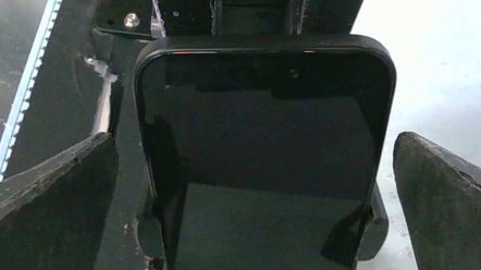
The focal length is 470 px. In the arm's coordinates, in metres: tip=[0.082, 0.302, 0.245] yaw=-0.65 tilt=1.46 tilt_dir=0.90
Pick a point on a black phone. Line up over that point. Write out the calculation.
Black phone: pixel (263, 184)
Going straight down, the gripper lands at: (253, 141)
Offset right in the picture ~ 0.004 m
Offset up in the picture ~ -0.013 m
Picture right, in the arm's axes = (cos(yaw), sin(yaw)) = (cos(-0.65), sin(-0.65)) = (0.796, -0.605)
Picture up, in the arm's axes = (-sin(yaw), cos(yaw)) = (0.605, 0.796)
Move = offset right * picture right + offset up * picture up = 0.004 * (0.796, -0.605) + (-0.013) * (0.605, 0.796) = (-0.005, -0.013) m
Goal = tip + move = (0.082, 0.302) + (-0.005, -0.013) = (0.077, 0.289) m
Distance to move = sqrt((-0.005)**2 + (-0.013)**2) = 0.014 m
Already lined up (within 0.02 m)? 0.014 < 0.02, so yes
